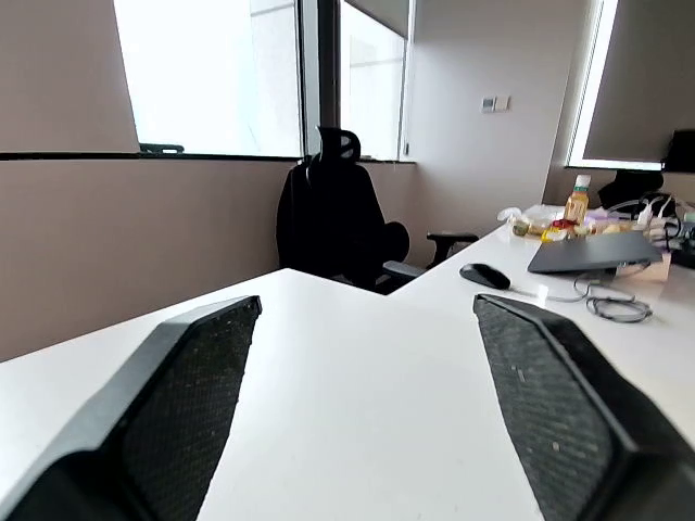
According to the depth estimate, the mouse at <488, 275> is 0.646 m from the camera.
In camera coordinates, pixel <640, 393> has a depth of 0.053 m.
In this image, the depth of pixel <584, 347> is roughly 0.063 m.
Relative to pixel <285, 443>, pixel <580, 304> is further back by 0.302 m.
